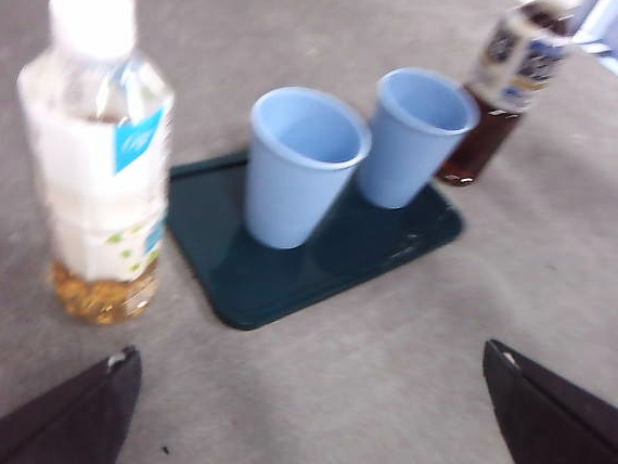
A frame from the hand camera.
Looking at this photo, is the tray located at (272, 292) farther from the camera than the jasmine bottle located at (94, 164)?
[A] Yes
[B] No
A
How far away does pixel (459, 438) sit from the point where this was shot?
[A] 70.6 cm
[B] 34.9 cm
B
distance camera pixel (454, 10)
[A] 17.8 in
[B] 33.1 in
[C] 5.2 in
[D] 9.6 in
B
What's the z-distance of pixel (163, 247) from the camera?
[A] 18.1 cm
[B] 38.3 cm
B
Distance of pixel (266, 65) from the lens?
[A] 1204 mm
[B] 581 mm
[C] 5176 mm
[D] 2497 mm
B
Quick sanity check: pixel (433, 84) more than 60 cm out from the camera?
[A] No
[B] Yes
A
